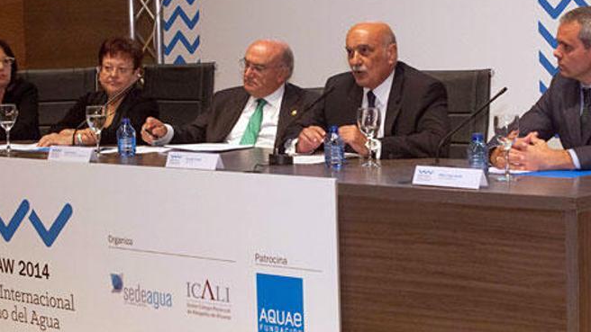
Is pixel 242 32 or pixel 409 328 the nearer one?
pixel 409 328

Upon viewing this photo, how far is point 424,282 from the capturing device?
8.73ft

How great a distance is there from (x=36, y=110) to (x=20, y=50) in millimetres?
1830

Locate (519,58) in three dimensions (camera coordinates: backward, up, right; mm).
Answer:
(-5248, 503, 1051)

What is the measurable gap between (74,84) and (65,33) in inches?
62.3

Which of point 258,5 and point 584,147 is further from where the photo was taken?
point 258,5

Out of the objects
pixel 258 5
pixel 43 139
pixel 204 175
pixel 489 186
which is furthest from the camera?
pixel 258 5

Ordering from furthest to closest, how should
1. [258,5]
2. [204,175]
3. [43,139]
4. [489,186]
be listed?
[258,5]
[43,139]
[204,175]
[489,186]

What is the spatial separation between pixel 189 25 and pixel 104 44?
86.9 inches

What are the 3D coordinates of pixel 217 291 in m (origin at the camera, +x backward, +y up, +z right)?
(-3.07, -0.34, -0.21)

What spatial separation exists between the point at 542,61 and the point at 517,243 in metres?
2.84

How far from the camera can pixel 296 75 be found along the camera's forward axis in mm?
6161

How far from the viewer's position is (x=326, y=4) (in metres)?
6.00

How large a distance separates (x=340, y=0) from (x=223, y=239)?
3.13m

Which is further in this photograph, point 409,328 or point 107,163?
point 107,163

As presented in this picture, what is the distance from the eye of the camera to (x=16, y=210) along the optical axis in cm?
360

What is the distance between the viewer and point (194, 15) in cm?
666

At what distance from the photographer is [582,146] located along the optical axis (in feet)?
10.9

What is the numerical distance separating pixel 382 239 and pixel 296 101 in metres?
1.66

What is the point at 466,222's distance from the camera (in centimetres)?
258

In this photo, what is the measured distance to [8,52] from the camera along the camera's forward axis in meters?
4.99

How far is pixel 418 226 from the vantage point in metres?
2.67

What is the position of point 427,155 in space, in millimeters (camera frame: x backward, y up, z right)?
(-3627, 35, 429)
